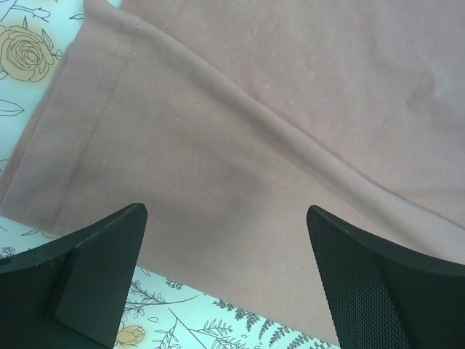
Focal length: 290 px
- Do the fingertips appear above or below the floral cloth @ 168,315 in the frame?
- above
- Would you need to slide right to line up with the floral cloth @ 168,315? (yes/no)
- no
